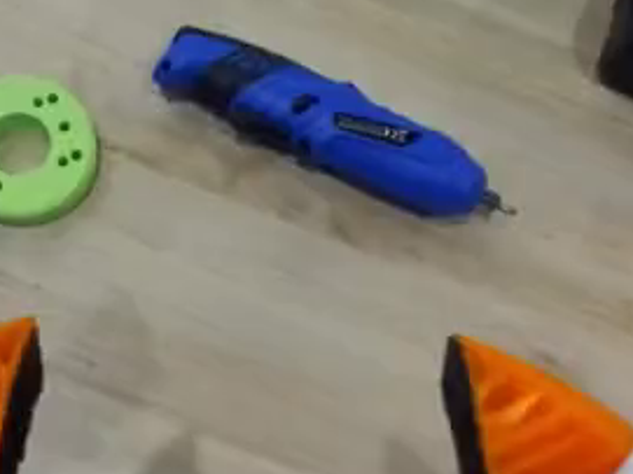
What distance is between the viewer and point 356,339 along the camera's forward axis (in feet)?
1.657

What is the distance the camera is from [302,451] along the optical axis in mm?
480

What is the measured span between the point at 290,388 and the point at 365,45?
0.227 metres

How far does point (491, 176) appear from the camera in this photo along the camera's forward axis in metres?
0.552

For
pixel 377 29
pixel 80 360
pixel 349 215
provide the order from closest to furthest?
pixel 80 360 → pixel 349 215 → pixel 377 29

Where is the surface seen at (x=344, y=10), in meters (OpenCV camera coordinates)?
(0.017, -0.146, 0.570)

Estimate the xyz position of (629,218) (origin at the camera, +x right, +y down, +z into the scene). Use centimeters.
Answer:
(19.2, -1.1, 55.8)

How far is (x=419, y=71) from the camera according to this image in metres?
0.566

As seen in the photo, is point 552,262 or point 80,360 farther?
point 552,262

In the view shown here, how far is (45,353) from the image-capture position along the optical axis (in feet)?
1.551

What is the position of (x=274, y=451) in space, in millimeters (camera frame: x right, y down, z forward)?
(-24, 122, 478)

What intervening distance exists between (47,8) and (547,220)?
33.9cm

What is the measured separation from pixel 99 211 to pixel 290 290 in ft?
0.406

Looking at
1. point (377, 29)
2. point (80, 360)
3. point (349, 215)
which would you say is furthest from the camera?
point (377, 29)

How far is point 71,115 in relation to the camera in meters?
0.494

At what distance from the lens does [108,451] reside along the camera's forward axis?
0.462m

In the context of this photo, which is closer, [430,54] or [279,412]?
[279,412]

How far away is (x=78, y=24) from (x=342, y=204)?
7.91 inches

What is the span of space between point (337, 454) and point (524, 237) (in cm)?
17.8

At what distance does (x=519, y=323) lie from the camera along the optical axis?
1.723 ft

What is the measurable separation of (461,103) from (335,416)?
216mm

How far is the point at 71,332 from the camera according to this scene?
18.79 inches

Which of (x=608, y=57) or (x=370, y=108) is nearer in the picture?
(x=370, y=108)
